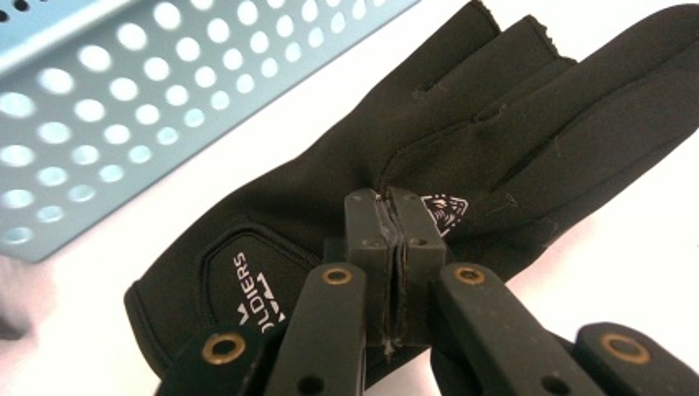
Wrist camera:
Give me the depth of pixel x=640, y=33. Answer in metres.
It's 0.103 m away.
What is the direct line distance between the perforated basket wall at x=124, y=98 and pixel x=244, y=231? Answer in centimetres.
I'd say 7.3 cm.
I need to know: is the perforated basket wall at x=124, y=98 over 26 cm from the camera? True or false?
false
